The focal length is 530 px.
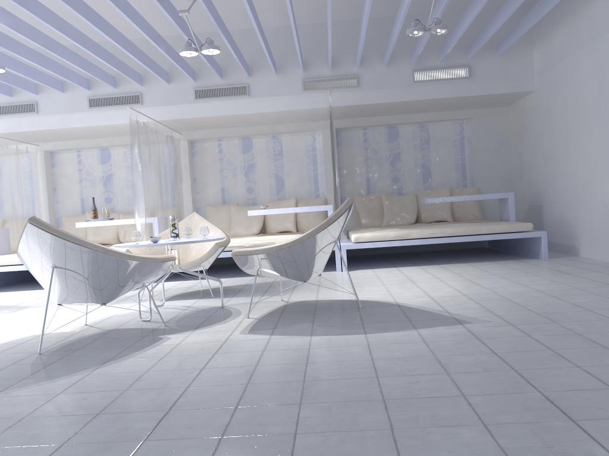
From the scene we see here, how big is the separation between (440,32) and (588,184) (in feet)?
7.22

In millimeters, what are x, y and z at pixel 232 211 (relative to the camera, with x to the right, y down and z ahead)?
(-1043, -247, 7680)

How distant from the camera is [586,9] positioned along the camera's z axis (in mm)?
5207

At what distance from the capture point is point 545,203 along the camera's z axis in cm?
651

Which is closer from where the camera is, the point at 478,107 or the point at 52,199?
the point at 478,107

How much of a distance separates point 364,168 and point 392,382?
610cm

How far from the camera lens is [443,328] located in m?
2.83

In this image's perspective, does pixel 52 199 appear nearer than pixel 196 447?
No

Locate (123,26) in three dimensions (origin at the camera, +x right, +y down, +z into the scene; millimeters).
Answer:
(-2190, -2442, 6378)

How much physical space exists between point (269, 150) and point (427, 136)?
238 centimetres

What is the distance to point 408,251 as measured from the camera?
25.3 feet

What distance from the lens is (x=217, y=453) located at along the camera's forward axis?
1.51 metres

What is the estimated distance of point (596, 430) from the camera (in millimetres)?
1495

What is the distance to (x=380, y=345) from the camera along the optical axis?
257 cm

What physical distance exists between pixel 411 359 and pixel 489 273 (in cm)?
283

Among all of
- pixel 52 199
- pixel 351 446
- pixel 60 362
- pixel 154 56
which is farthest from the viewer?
pixel 52 199

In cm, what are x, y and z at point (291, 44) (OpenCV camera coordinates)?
(-16, -235, 672)

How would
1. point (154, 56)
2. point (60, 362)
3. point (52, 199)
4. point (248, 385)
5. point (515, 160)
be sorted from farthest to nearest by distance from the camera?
point (52, 199), point (515, 160), point (154, 56), point (60, 362), point (248, 385)

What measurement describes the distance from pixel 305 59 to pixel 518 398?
569cm

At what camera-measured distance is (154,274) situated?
331cm

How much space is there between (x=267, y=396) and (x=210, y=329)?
1.33 m

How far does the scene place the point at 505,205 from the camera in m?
6.59
